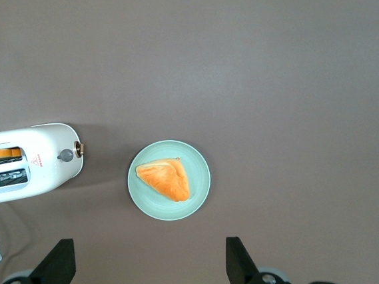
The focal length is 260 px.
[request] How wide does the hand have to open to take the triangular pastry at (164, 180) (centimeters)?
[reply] approximately 9.5 centimeters
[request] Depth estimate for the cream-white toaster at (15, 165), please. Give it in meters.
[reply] approximately 0.472 meters
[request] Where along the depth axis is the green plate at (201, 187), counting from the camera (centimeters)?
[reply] approximately 63.6 centimeters
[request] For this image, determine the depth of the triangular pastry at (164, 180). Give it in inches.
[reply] approximately 23.6 inches
